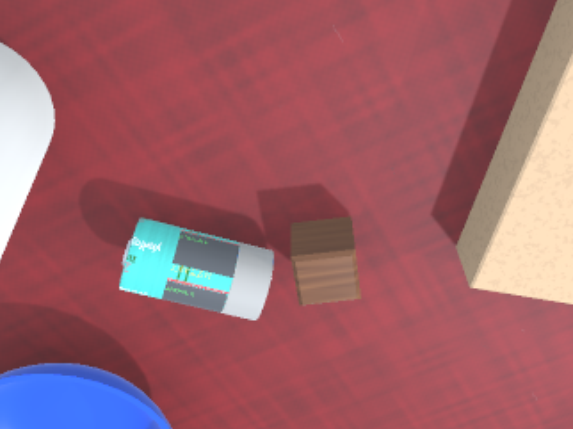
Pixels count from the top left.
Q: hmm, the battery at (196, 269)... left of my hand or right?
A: Left
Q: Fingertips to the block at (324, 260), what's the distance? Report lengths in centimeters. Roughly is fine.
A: About 13 cm
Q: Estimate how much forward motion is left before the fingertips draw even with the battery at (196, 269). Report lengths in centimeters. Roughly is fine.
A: About 11 cm
